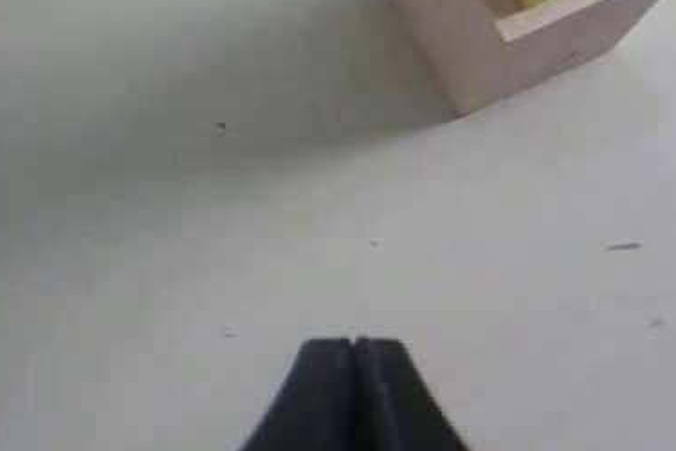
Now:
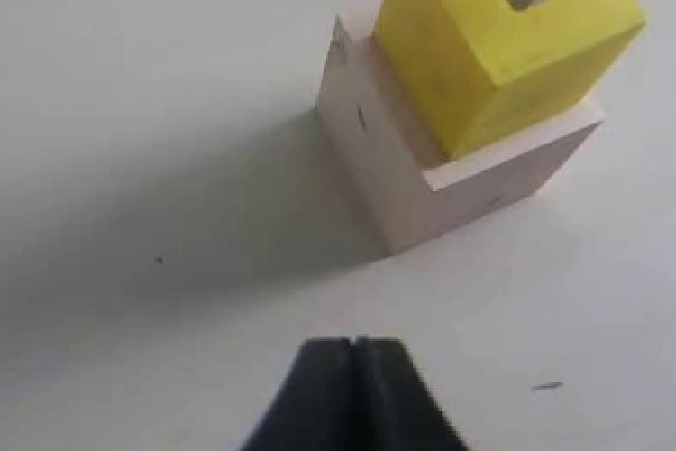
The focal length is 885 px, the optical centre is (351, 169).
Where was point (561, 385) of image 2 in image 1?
[637, 245]
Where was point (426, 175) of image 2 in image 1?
[498, 25]
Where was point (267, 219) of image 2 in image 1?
[330, 82]
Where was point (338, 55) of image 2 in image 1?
out of view
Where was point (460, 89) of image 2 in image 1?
out of view
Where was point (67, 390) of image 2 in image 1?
[139, 255]
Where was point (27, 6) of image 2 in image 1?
out of view
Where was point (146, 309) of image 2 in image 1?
[212, 175]
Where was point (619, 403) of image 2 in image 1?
out of view
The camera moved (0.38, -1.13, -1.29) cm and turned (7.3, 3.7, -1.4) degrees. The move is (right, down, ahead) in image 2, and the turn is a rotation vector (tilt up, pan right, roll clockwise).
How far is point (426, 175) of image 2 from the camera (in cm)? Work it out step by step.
In image 1: (498, 25)
Lens distortion: small
Without the rotation = (498, 25) rotated by (-7.3, -3.7, 1.4) degrees = (440, 143)
Parallax in y = 143 - 175 = -32 px
Pixels from centre = 143 - 169 = -26 px
Depth = (focal length * move down - pixels from centre * move ahead) / parallax = (885 * (-1.13) - (-26) * (-1.29)) / (-32) = (-1000.05 - 33.54) / (-32) = -1033.59 / (-32) = 32.3 cm
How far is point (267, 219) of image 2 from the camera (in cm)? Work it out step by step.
In image 1: (330, 82)
Lens distortion: small
Without the rotation = (330, 82) rotated by (-7.3, -3.7, 1.4) degrees = (274, 194)
Parallax in y = 194 - 219 = -25 px
Pixels from centre = 194 - 169 = 25 px
Depth = (focal length * move down - pixels from centre * move ahead) / parallax = (885 * (-1.13) - 25 * (-1.29)) / (-25) = (-1000.05 - (-32.25)) / (-25) = -967.8 / (-25) = 38.7 cm
